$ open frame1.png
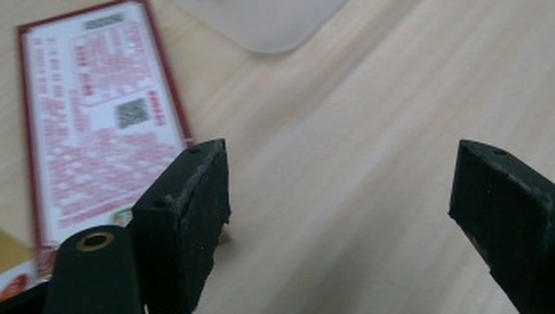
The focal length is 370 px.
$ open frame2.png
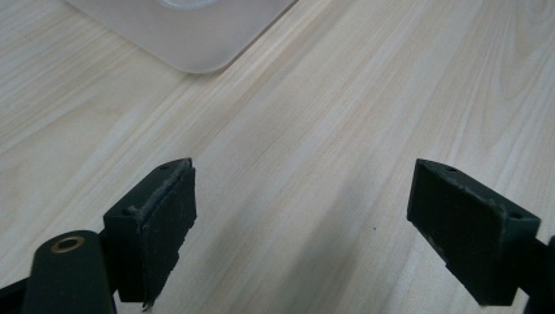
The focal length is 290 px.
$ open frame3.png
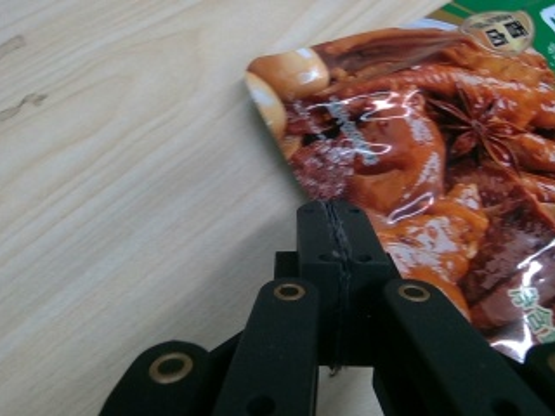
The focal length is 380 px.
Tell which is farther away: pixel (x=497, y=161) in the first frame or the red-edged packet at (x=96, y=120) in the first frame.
red-edged packet at (x=96, y=120) in the first frame
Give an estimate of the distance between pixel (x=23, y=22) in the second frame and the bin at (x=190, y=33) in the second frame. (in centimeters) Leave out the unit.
12.8
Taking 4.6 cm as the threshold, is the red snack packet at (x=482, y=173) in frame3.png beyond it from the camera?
yep
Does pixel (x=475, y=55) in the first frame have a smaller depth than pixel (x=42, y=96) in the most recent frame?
nope
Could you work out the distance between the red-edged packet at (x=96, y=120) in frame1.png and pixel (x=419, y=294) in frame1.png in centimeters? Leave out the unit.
14.6
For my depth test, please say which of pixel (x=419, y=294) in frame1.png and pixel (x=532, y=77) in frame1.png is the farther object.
pixel (x=532, y=77) in frame1.png
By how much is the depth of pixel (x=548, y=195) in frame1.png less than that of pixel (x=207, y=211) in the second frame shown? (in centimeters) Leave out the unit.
6.3
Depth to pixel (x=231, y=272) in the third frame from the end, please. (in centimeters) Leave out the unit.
14.5
